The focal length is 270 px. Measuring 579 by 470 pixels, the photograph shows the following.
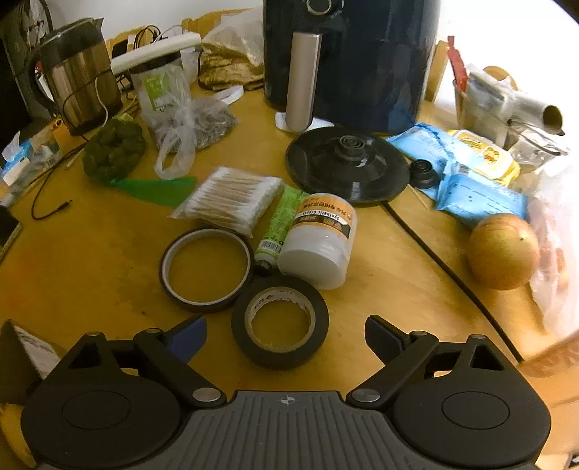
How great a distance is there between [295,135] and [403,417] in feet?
1.187

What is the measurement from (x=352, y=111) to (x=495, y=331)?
12.25 inches

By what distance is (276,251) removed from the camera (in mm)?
216

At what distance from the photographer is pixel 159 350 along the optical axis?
76 millimetres

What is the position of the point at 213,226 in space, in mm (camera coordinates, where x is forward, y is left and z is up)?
(253, 68, 26)

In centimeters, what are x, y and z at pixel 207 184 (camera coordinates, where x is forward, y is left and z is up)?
(26.3, 7.9, 6.9)

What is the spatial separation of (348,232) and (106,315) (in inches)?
8.77

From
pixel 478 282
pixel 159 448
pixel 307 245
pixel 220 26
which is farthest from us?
pixel 220 26

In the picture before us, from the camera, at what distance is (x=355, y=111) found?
0.322 meters

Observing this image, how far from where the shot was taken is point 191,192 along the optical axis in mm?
291

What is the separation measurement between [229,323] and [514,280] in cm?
24.8

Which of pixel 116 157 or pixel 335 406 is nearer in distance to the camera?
pixel 335 406

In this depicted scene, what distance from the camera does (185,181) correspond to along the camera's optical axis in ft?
0.978

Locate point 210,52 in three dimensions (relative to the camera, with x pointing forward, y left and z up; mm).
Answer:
(473, 168, 449)

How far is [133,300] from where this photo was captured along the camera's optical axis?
21.6 centimetres

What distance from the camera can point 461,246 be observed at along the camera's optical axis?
0.794 ft

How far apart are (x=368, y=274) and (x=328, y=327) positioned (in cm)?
6.7

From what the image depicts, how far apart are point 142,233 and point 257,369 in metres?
0.184

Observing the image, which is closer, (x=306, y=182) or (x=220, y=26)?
(x=306, y=182)

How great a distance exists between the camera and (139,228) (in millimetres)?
264

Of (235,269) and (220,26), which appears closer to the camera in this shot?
(235,269)

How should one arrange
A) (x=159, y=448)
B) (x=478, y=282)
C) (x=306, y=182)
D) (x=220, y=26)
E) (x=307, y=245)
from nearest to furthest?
(x=159, y=448) < (x=307, y=245) < (x=478, y=282) < (x=306, y=182) < (x=220, y=26)

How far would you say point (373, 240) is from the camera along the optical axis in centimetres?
24.8
